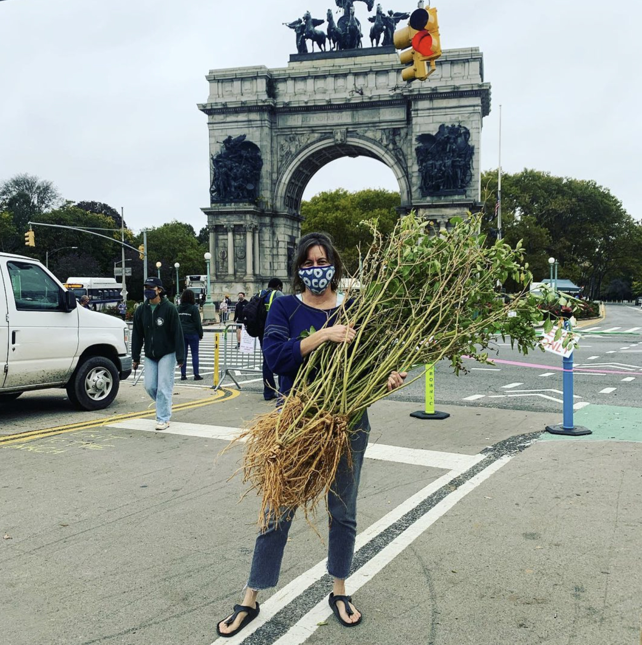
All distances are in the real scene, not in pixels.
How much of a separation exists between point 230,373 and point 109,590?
30.2 feet

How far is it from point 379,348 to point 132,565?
211 cm

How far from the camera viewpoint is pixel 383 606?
3746 mm

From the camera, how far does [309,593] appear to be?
3898mm

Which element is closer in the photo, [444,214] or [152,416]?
[152,416]

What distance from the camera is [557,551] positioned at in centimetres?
449

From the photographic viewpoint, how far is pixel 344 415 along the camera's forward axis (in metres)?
3.43

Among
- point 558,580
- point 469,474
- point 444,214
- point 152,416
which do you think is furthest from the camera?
point 444,214

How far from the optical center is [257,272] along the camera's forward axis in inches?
1849

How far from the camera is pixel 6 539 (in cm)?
478

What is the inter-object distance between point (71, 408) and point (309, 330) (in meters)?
7.79

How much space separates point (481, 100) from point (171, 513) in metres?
42.5

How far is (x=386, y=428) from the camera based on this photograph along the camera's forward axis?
28.2 feet

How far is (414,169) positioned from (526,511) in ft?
133

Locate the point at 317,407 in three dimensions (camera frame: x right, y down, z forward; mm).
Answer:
(-20, 425, 3436)

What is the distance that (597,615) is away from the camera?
3.62 metres

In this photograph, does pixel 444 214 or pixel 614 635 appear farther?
pixel 444 214

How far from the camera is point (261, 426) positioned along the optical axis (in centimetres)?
343

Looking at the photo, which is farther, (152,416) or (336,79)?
(336,79)

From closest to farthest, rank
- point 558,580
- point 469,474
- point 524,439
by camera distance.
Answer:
point 558,580 → point 469,474 → point 524,439

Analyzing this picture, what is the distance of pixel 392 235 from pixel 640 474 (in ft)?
12.0

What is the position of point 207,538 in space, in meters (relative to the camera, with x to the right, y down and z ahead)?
(-0.79, 1.51, 4.79)

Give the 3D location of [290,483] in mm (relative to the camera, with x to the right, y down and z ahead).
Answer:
(-145, 767, 3270)
